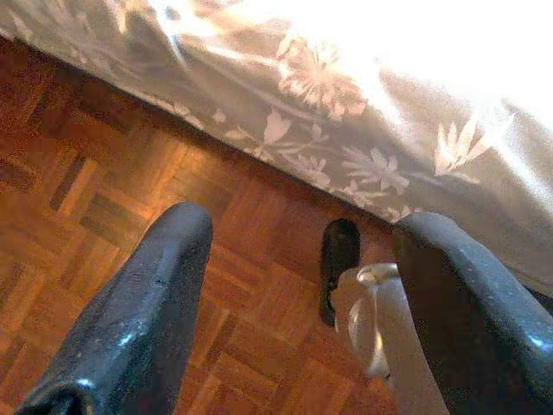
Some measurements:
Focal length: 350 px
Prompt: From where this photo was taken, how far away is the surface at (x=420, y=141)?
Response: 27.0 cm

Prompt: how far away is the surface at (x=257, y=35) from the camera in this shot
Response: 27.4 cm

Prompt: How far from the camera would you say the surface at (x=379, y=31) is?
Response: 25.4 cm

Prompt: Range to the surface at (x=74, y=164)?
Response: 71.1 cm

Prompt: How far off is the surface at (x=257, y=334) from whoever took this picture?
Response: 68.6 cm

Prompt: How far from the camera would you say the surface at (x=75, y=167) is?
Response: 71.0 cm

Prompt: Find the depth of the surface at (x=188, y=182).
Response: 69.0 cm

